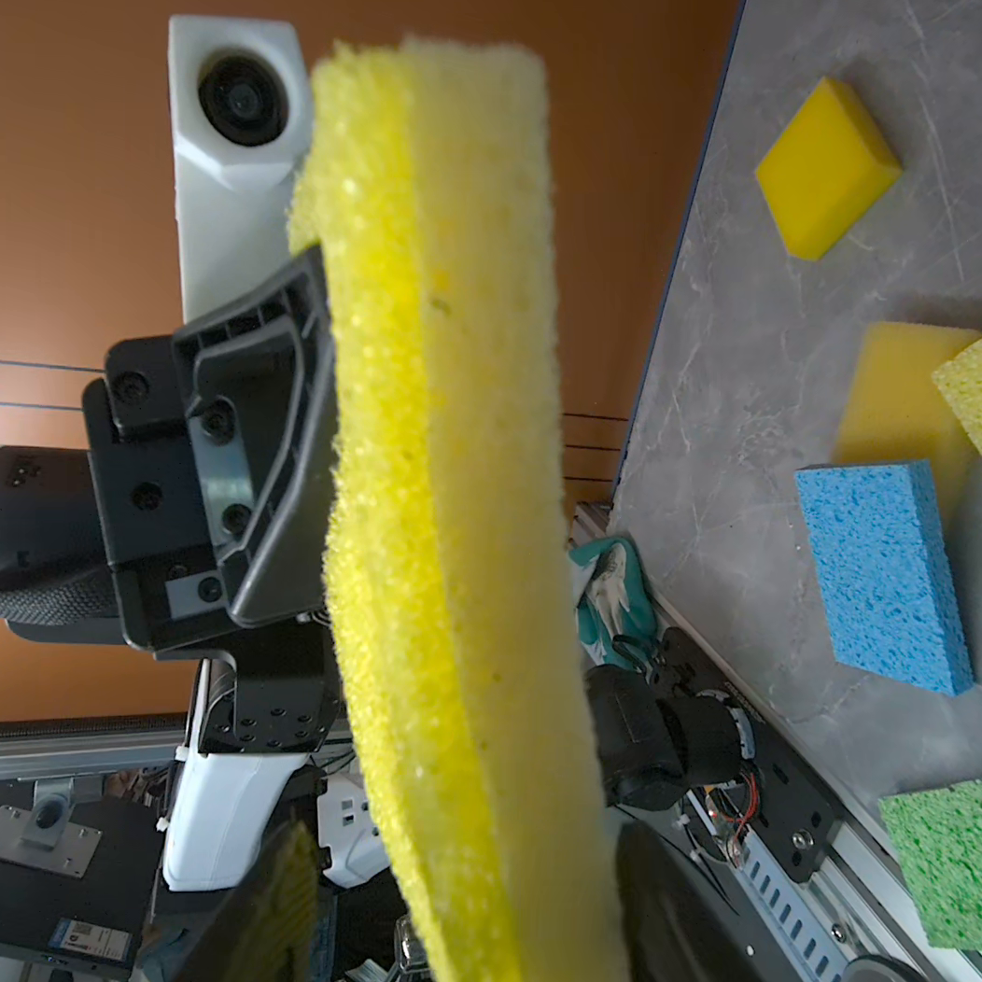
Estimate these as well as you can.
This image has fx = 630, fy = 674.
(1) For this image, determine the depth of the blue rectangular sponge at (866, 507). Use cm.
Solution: 35.4
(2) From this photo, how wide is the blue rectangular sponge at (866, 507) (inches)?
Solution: 2.8
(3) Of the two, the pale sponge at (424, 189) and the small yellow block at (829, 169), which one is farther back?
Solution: small yellow block
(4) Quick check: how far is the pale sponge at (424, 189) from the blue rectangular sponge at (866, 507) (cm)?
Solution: 37.6
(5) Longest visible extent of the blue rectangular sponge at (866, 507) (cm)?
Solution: 11.9
